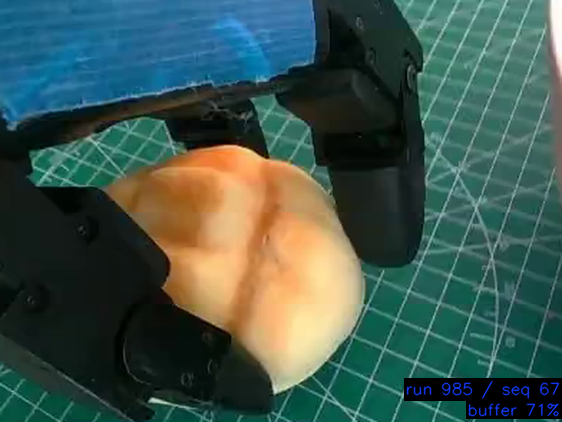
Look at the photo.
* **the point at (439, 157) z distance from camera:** 7.6 inches
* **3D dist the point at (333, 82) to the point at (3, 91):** 2.5 inches
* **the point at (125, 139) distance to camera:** 8.8 inches
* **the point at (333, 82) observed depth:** 4.1 inches
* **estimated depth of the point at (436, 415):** 5.9 inches
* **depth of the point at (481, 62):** 8.4 inches
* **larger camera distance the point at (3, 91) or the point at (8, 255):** The point at (8, 255)
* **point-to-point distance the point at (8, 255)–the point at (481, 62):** 7.5 inches
